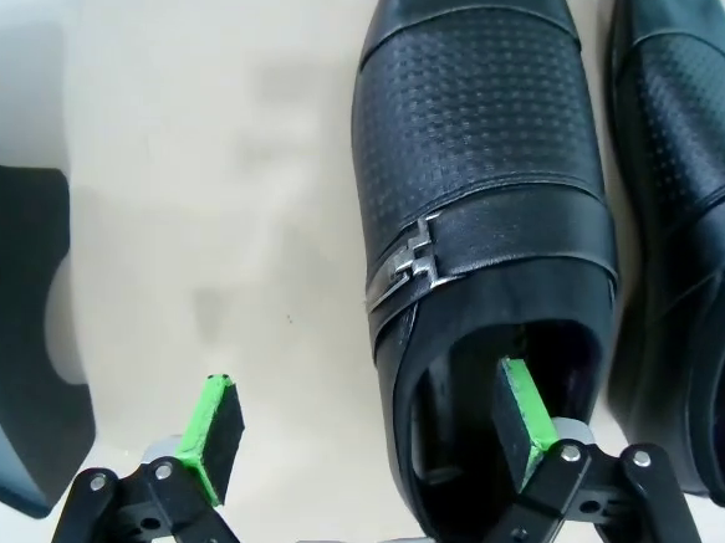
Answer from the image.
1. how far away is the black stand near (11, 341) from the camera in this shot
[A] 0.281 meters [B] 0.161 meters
B
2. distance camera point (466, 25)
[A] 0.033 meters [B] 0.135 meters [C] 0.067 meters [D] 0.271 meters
B
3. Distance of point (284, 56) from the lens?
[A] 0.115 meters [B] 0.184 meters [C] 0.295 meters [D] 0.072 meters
B
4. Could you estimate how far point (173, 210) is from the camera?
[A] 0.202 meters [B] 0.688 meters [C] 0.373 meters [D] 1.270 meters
A
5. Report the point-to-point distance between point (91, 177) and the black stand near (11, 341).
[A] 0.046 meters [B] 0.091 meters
B
